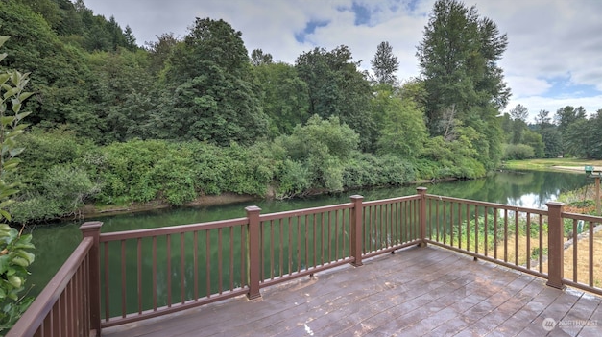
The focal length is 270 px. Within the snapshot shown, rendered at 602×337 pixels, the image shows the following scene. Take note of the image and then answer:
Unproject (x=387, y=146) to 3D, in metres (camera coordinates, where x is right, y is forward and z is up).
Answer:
(5.99, 19.03, 1.53)

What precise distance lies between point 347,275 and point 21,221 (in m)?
9.61

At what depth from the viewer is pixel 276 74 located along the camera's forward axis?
20.0 m

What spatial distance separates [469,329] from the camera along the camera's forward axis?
2.15 m

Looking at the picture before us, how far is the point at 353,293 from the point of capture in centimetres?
273

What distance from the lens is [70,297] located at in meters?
1.48

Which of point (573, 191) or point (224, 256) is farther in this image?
point (573, 191)

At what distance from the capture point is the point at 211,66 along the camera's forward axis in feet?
45.2

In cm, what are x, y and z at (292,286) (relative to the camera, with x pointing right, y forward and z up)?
(-9, 288, -124)

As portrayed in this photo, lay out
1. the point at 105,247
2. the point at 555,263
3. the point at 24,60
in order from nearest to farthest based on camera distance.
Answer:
the point at 105,247
the point at 555,263
the point at 24,60

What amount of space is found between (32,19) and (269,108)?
12317 mm

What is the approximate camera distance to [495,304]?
98.6 inches

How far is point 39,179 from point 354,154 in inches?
553

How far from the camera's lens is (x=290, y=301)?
8.43 feet

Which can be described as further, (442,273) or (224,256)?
(224,256)

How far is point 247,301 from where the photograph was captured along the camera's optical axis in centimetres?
259

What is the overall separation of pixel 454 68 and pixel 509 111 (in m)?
41.6

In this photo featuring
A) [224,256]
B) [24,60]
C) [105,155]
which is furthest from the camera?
[24,60]

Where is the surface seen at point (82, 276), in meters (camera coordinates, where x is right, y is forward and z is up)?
(-1.42, 1.77, -0.70)

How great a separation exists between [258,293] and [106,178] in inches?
372

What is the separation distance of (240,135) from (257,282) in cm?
1236

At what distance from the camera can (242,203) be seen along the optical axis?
465 inches
